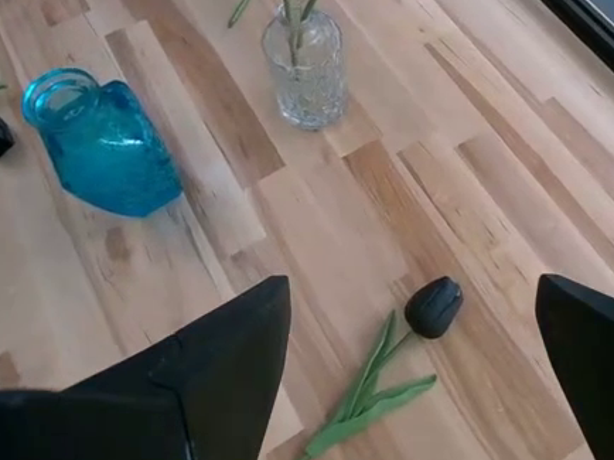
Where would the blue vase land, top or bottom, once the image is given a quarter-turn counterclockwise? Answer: Bottom.
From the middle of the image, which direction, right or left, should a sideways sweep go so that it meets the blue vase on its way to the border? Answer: Left.
